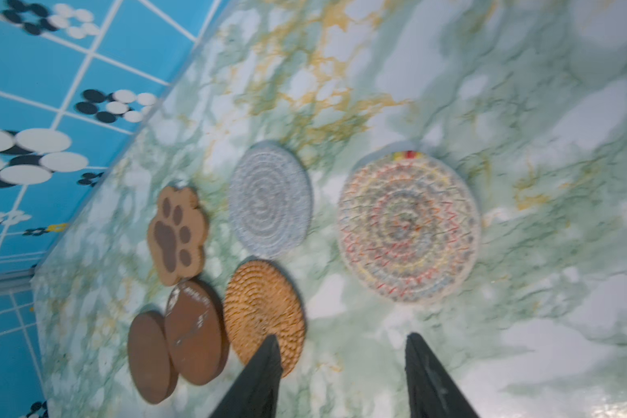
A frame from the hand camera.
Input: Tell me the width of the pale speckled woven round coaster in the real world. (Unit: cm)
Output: Best guess: 10.3 cm.
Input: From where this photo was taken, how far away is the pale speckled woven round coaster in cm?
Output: About 20.1 cm.
